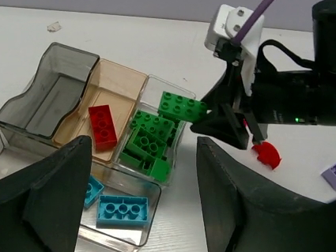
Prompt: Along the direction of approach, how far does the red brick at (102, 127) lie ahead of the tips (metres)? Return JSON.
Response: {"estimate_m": 0.189}

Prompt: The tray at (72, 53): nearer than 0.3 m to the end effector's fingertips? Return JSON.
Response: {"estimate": false}

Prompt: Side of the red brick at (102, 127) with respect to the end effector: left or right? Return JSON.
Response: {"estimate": "left"}

